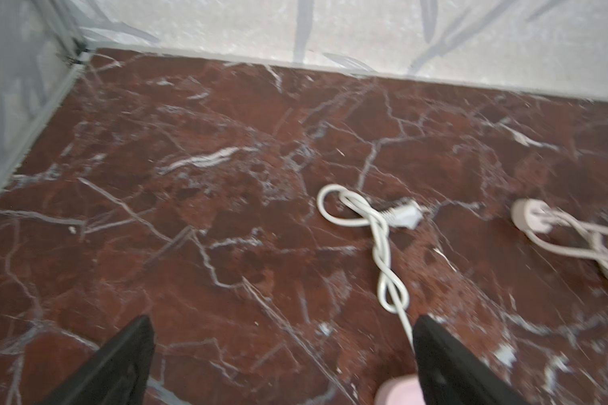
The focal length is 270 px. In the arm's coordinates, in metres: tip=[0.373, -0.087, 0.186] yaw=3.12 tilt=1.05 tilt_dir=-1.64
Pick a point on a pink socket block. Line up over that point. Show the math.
Pink socket block: pixel (398, 395)
Going straight down, the gripper lands at: (264, 355)
Error right in the image ≈ 0.106 m
Error up in the image ≈ -0.027 m
Image right, in the arm's axes = (cos(yaw), sin(yaw)) = (cos(3.12), sin(3.12)) = (-1.000, 0.022)
Image up, in the arm's axes = (-sin(yaw), cos(yaw)) = (-0.022, -1.000)
Move = error right × image right + error up × image up = 0.106 × (-1.000, 0.022) + (-0.027) × (-0.022, -1.000) = (-0.105, 0.029) m
Goal = tip + move = (0.373, -0.087) + (-0.105, 0.029) = (0.268, -0.058) m
Distance to move = √((-0.105)² + 0.029²) = 0.109 m
Already lined up (within 0.02 m)? 0.109 ≥ 0.02, so no
